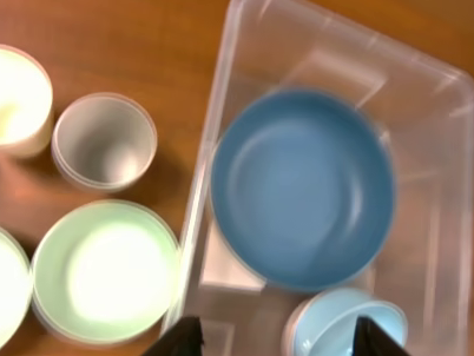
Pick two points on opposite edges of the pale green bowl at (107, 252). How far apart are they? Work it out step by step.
Actual span ≈ 12.3 cm
Edge pixels: (106, 200), (106, 343)
Apparent span = 343 - 200 = 143 px
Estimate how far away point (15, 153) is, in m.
0.34
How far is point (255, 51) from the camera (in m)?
0.40
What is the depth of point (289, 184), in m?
0.45
